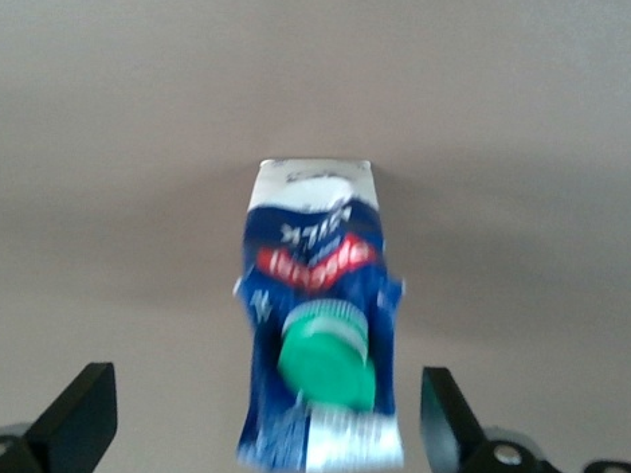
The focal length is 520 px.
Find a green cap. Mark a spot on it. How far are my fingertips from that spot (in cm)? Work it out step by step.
Where the fingertips would meet: pixel (273, 379), depth: about 16.4 cm
Green cap: pixel (324, 363), depth: about 17.0 cm
Ahead = object depth - fingertip depth = 17.0 - 16.4 = 0.6 cm
Right of the fingertips: about 1.6 cm
Down from the fingertips: about -0.3 cm
Total distance = sqrt(ahead^2 + right^2 + down^2) = sqrt(0.6^2 + 1.6^2 + (-0.3)^2) = 1.7 cm
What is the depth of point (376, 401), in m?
0.18
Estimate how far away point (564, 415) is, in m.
0.41
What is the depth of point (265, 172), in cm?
32.4
